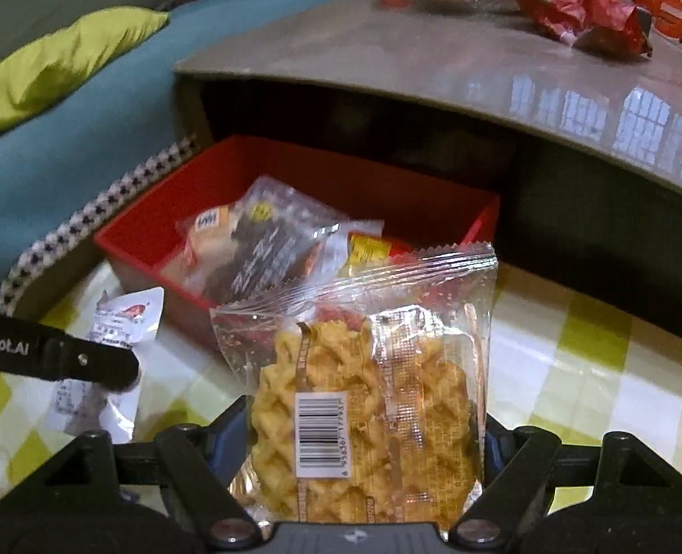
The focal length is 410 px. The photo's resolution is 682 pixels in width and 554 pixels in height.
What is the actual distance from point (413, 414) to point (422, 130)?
0.237 m

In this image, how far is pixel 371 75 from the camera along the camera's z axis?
0.291 metres

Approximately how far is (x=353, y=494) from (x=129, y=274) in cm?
29.3

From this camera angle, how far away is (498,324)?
0.297m

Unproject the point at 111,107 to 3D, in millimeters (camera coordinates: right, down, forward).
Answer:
(-240, -182, 369)

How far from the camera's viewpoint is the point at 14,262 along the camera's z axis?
11.61 inches

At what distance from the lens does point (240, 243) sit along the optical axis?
328mm

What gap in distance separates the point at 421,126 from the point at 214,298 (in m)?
0.201

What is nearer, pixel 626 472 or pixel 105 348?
pixel 626 472

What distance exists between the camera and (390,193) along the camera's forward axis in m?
0.353

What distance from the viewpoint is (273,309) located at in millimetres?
137

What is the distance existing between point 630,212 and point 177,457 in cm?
28.1

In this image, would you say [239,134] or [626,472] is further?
[239,134]

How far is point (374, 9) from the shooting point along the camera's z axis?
0.484m

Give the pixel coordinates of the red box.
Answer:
(137, 250)

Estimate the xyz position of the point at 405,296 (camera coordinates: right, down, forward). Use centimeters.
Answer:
(2.0, 0.6, 12.9)

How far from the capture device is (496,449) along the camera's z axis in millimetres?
95

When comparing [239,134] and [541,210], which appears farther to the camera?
[239,134]
